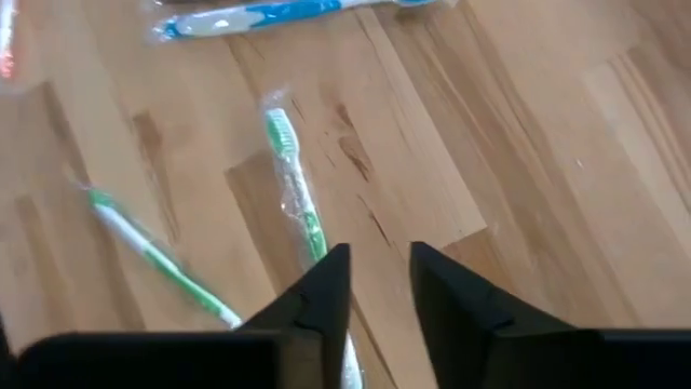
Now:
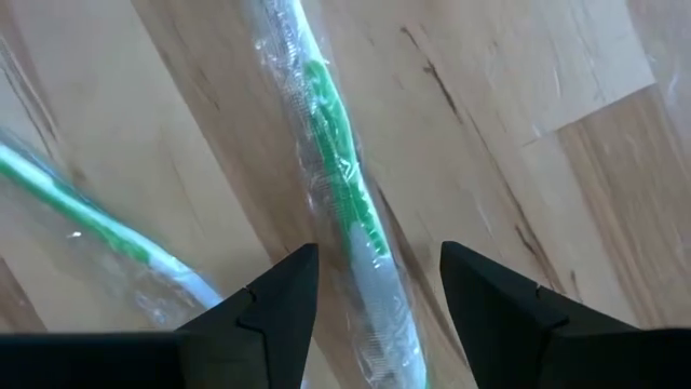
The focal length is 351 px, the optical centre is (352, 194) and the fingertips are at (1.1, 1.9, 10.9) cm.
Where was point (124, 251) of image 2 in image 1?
[208, 308]
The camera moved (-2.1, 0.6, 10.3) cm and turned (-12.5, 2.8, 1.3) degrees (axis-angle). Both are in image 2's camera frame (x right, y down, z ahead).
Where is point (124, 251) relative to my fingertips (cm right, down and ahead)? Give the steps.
Same point in image 1: (208, 308)
Lens distortion: small
Corrected for the turn = (208, 308) rotated by (12.5, -2.8, -1.3) degrees = (196, 233)
Shift in x = 196 - 124 = 72 px
Pixels from centre = 196 - 352 = -156 px
Depth = (focal length * move right - pixels from centre * move ahead) / shift = (351 * (-2.1) - (-156) * 10.3) / 72 = (-737.1 - (-1606.8)) / 72 = 869.7 / 72 = 12.1 cm
Right of the camera = (x - centre x) * depth / focal length = (124 - 352) * 12.1 / 351 = -7.9 cm
Down from the camera = (y - centre y) * depth / focal length = (251 - 194) * 12.1 / 351 = 2.0 cm
From the fingertips = (right, down, depth) - fingertips = (-7.9, 2.0, 12.1) - (1.1, 1.9, 10.9) = (-9.0, 0.1, 1.2) cm
If I closed now, would that point be between the fingertips? no
